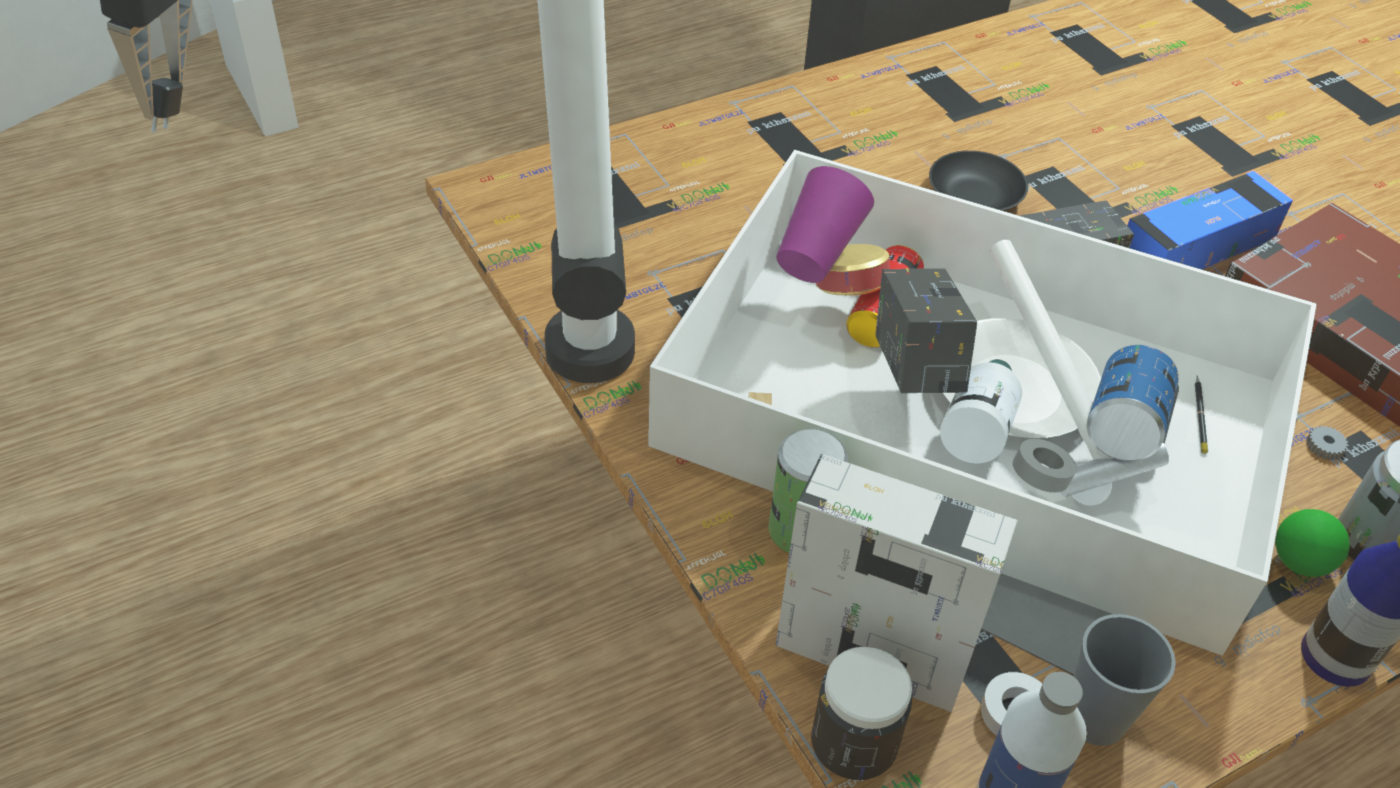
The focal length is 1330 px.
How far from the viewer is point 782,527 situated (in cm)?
129.4

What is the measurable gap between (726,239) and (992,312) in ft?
1.098

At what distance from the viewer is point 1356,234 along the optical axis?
161.0cm

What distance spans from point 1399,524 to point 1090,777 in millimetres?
406

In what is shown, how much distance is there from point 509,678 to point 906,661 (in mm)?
1072

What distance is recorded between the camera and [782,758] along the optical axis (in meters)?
2.034

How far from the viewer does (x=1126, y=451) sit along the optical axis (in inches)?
51.59

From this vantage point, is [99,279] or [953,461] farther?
[99,279]

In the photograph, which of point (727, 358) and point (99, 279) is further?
point (99, 279)

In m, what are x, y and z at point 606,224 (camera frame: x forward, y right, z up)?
(1.340, -0.094, 0.171)

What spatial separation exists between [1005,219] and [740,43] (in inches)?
79.88

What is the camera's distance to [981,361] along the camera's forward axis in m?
1.506

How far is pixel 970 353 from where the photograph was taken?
52.23 inches

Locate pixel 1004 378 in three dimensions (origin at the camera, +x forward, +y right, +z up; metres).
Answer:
(1.372, 0.314, 0.016)

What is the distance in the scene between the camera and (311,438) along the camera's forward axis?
2.435 m

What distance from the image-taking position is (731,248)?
57.05 inches

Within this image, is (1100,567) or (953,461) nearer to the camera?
(1100,567)
